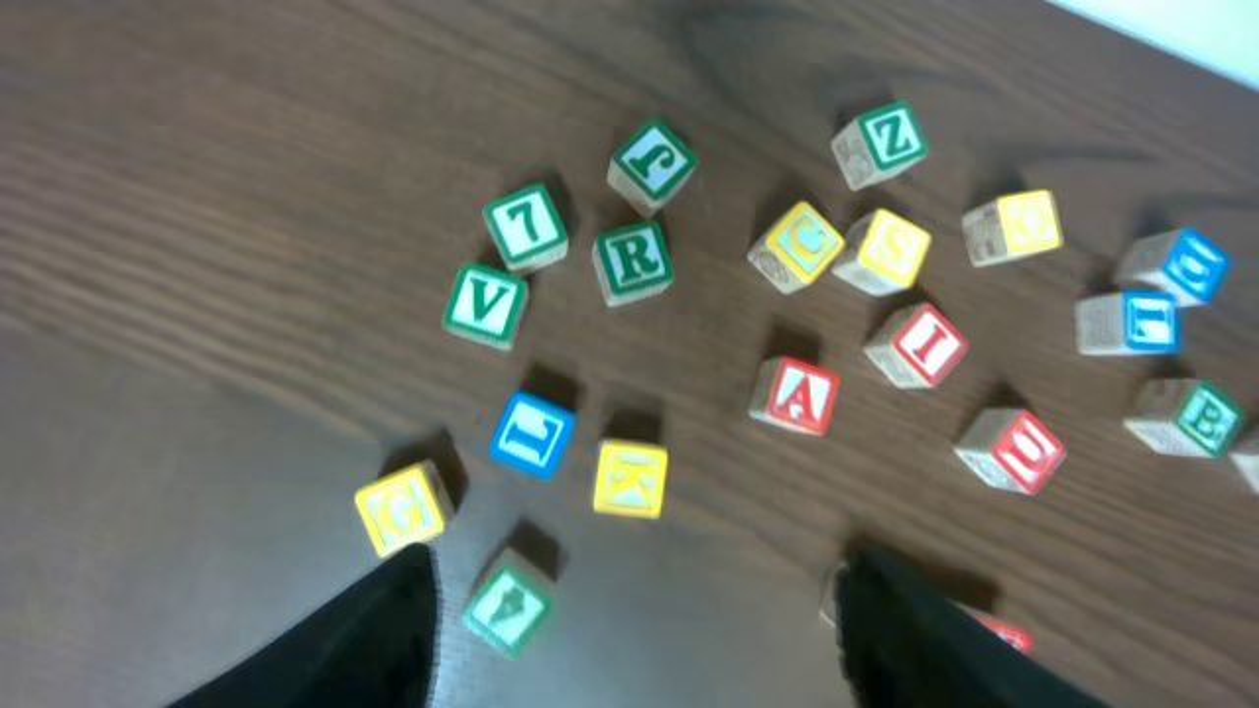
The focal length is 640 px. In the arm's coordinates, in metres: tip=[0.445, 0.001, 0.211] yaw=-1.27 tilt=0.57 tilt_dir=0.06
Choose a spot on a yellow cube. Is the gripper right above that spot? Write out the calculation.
Yellow cube: pixel (632, 472)
Spot straight below the gripper: (564, 467)
Offset right in the picture ≈ 0.029 m
Offset up in the picture ≈ 0.000 m
Picture right, in the arm's axes = (cos(yaw), sin(yaw)) = (cos(-1.27), sin(-1.27)) = (0.296, -0.955)
Picture up, in the arm's axes = (-sin(yaw), cos(yaw)) = (0.955, 0.296)
Move = offset right × picture right + offset up × picture up = 0.029 × (0.296, -0.955) + 0.000 × (0.955, 0.296) = (0.009, -0.028) m
Goal = tip + move = (0.445, 0.001) + (0.009, -0.028) = (0.454, -0.027) m
Length of the move = √(0.009² + (-0.028)²) = 0.029 m
Lined up (within 0.02 m)? 0.029 ≥ 0.02, so no
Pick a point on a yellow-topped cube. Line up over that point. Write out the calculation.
Yellow-topped cube: pixel (880, 266)
Spot straight below the gripper: (564, 467)
Offset right in the picture ≈ 0.147 m
Offset up in the picture ≈ 0.097 m
Picture right, in the arm's axes = (cos(yaw), sin(yaw)) = (cos(-1.27), sin(-1.27)) = (0.296, -0.955)
Picture up, in the arm's axes = (-sin(yaw), cos(yaw)) = (0.955, 0.296)
Move = offset right × picture right + offset up × picture up = 0.147 × (0.296, -0.955) + 0.097 × (0.955, 0.296) = (0.136, -0.112) m
Goal = tip + move = (0.445, 0.001) + (0.136, -0.112) = (0.581, -0.111) m
Length of the move = √(0.136² + (-0.112)²) = 0.176 m
Lined up before moving (within 0.02 m)? 0.176 ≥ 0.02, so no
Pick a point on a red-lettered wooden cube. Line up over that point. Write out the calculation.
Red-lettered wooden cube: pixel (1012, 451)
Spot straight below the gripper: (564, 467)
Offset right in the picture ≈ 0.214 m
Offset up in the picture ≈ 0.009 m
Picture right, in the arm's axes = (cos(yaw), sin(yaw)) = (cos(-1.27), sin(-1.27)) = (0.296, -0.955)
Picture up, in the arm's axes = (-sin(yaw), cos(yaw)) = (0.955, 0.296)
Move = offset right × picture right + offset up × picture up = 0.214 × (0.296, -0.955) + 0.009 × (0.955, 0.296) = (0.072, -0.202) m
Goal = tip + move = (0.445, 0.001) + (0.072, -0.202) = (0.517, -0.201) m
Length of the move = √(0.072² + (-0.202)²) = 0.214 m
Lined up before moving (within 0.02 m)? 0.214 ≥ 0.02, so no
